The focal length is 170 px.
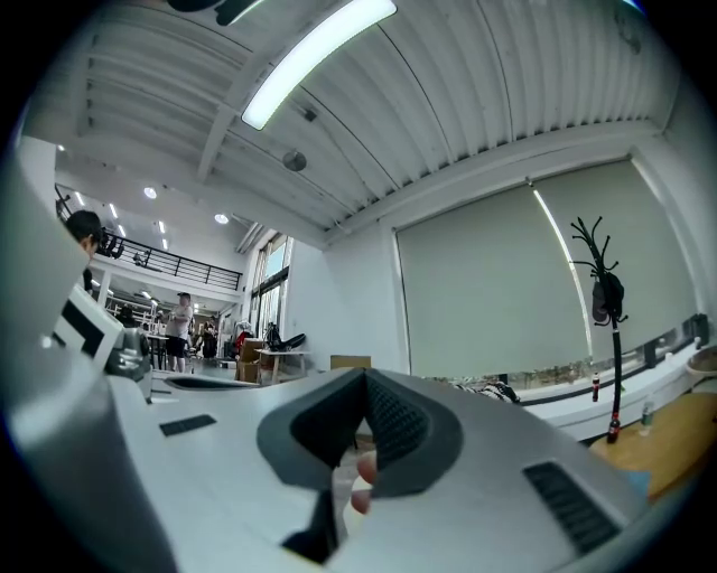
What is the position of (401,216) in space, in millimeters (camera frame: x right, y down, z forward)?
(463, -891, 2001)

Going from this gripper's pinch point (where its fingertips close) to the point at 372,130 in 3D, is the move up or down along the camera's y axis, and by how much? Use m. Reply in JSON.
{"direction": "up", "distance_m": 1.504}

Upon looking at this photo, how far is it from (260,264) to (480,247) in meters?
6.849

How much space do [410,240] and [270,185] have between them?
1845 millimetres

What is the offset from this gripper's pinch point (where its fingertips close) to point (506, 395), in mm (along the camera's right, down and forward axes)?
(913, 634, 674)

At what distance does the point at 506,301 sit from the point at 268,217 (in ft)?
9.327

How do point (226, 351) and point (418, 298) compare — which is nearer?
point (418, 298)

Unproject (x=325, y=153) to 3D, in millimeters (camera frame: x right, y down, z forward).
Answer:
(-394, -1356, 1433)

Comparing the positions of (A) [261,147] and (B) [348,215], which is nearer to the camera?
(A) [261,147]

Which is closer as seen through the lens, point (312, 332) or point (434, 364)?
point (434, 364)

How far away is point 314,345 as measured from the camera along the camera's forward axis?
8.062 ft

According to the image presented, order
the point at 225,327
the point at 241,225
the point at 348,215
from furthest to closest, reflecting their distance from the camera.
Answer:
the point at 241,225 > the point at 225,327 > the point at 348,215

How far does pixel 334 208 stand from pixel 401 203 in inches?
36.72

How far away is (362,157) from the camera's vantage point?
1.506 meters

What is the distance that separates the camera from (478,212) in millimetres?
1558

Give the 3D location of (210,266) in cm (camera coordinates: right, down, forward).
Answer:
(-633.4, -86.2, 553.8)

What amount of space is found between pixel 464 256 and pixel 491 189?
32.31 inches

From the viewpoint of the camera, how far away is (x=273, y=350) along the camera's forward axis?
6.778 ft

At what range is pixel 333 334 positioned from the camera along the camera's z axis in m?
2.262

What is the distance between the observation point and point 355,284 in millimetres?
2200

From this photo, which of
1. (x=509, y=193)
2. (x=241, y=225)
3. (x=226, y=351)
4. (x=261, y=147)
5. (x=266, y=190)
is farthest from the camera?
(x=241, y=225)

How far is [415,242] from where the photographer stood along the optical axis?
199.0 centimetres

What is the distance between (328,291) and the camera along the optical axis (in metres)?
2.493

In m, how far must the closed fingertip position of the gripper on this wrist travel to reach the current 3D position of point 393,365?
1.728

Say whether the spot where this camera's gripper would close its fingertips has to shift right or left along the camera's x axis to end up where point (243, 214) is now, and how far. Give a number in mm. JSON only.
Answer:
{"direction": "left", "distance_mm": 1490}

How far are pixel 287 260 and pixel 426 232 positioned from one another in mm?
3710

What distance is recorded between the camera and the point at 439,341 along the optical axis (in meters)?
1.593
